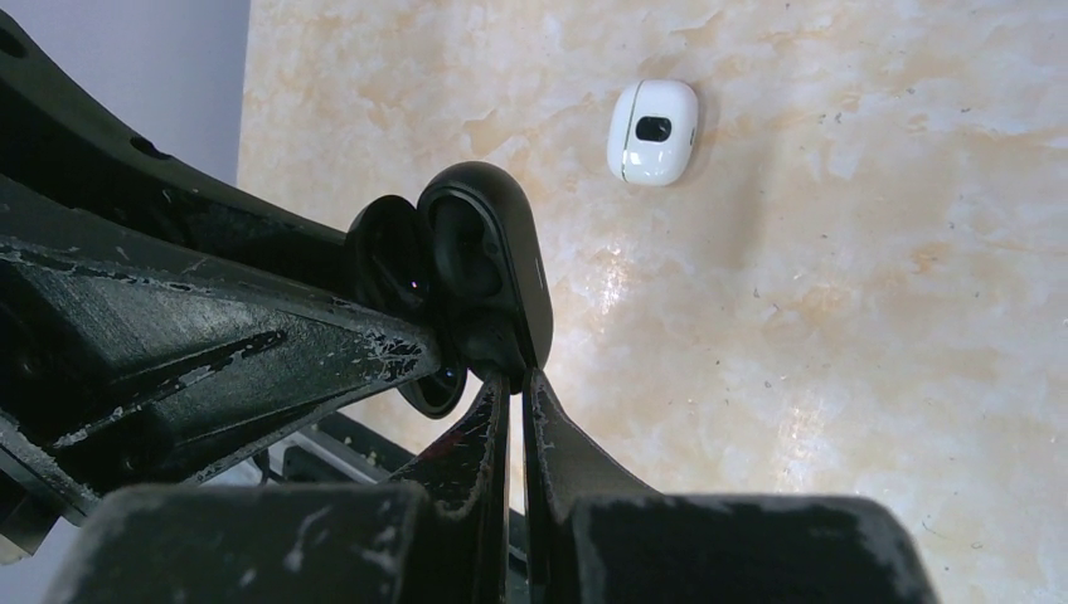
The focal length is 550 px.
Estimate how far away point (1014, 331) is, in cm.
21.7
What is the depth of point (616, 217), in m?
0.32
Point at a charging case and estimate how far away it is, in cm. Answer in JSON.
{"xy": [654, 116], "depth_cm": 27.4}
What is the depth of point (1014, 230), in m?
0.22
